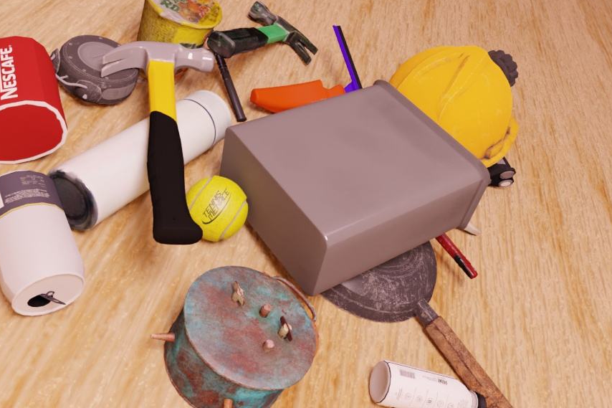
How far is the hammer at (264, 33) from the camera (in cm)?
90.9
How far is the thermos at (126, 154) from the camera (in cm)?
68.7
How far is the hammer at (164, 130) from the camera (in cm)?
65.2
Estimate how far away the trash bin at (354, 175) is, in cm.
71.4
